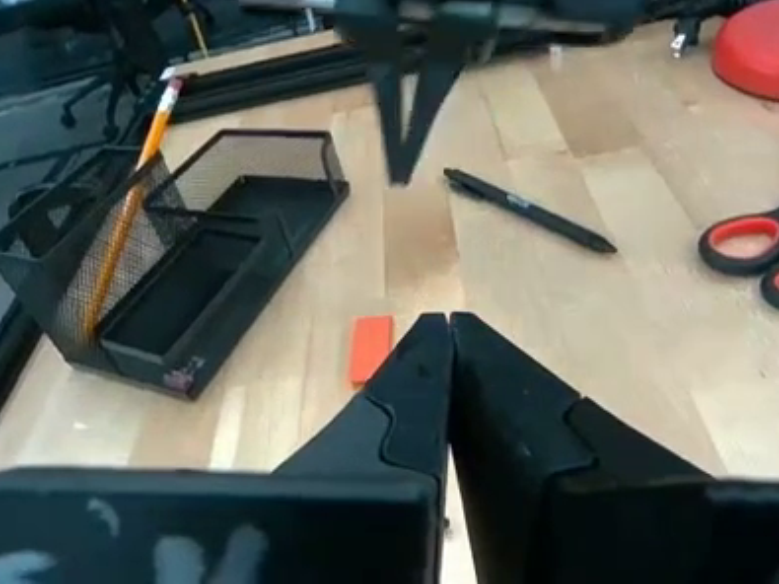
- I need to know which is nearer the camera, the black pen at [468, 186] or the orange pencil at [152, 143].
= orange pencil
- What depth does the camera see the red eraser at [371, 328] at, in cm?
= 36.8
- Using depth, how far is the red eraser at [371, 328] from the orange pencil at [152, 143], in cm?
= 17.3
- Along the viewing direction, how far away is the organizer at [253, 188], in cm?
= 51.0
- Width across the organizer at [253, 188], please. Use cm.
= 14.1
